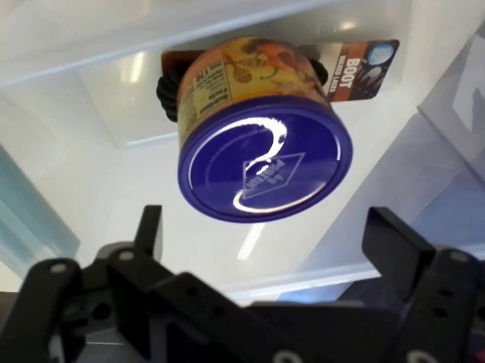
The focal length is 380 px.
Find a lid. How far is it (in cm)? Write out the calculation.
Pixel: (267, 152)
Edges: (178, 177), (350, 140)
Size in pixels = sqrt((350 - 178)^2 + (177 - 140)^2) = 176 px
Actual size: about 8.1 cm
Distance from the camera = focal length * actual size / size in pixels = 380 * 8.1 / 176 = 17.5 cm
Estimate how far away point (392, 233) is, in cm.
13.7
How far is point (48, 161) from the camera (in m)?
0.296
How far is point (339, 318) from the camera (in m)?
0.091
